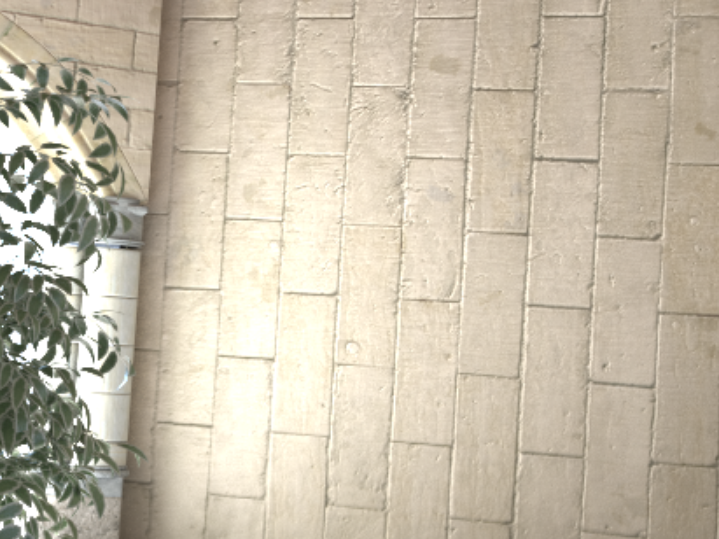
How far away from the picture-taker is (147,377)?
785cm

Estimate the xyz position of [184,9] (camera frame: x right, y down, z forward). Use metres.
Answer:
(-0.87, -1.30, 7.94)

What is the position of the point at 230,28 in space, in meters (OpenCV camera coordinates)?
(-0.63, -1.19, 7.84)

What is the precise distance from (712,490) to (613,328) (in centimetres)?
86

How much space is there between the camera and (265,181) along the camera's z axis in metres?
7.70

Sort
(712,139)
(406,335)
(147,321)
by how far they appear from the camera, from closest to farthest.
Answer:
(712,139) < (406,335) < (147,321)

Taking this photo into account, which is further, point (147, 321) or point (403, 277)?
point (147, 321)

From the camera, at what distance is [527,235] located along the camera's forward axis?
23.6ft

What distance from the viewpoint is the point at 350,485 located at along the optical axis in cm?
741

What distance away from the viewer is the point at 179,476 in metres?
7.75

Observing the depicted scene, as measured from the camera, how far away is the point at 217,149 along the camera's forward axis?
7.81 metres

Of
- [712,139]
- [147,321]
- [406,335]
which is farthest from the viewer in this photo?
[147,321]

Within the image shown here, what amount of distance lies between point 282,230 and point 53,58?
134cm

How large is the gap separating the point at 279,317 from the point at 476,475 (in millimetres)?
1258

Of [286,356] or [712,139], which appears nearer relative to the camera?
[712,139]

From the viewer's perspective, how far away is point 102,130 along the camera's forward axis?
3.25 m

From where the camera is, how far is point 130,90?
25.2ft

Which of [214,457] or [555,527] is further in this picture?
[214,457]

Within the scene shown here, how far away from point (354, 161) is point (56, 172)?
144 cm

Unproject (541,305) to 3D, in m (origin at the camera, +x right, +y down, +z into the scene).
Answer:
(0.84, 0.17, 7.14)

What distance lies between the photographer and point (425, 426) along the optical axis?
7.30 m

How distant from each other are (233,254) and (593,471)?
6.86 feet

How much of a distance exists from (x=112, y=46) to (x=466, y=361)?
2284mm
